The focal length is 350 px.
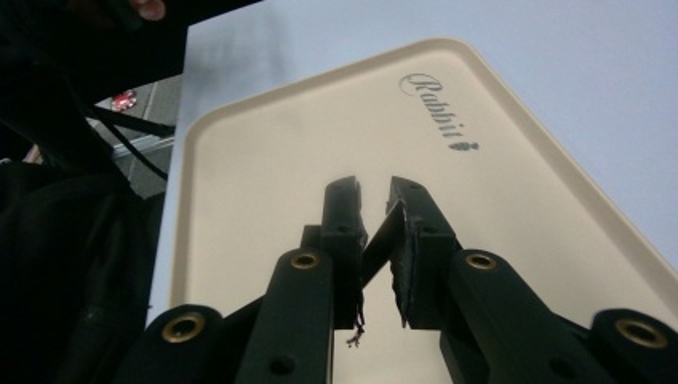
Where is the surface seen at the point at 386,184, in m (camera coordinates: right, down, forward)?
(0.034, -0.005, 0.247)

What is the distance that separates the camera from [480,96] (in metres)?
0.28

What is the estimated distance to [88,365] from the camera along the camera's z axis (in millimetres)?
240

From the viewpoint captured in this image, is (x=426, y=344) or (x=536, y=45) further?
(x=536, y=45)

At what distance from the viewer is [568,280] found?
0.602 ft

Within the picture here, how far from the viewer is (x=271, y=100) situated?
327 millimetres

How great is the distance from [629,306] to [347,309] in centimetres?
17.0

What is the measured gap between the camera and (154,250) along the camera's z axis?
0.31 metres

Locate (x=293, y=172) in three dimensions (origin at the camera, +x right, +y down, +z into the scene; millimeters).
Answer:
(-35, -15, 274)

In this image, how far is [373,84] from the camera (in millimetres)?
315

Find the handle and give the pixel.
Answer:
(381, 240)

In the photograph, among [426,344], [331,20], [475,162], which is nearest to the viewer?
[426,344]

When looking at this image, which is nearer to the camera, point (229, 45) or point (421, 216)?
point (421, 216)

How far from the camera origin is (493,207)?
0.716 ft

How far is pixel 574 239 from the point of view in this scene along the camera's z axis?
0.640 feet

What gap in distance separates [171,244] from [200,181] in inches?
2.27

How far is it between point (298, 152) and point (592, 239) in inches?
8.10

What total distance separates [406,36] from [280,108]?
150 mm
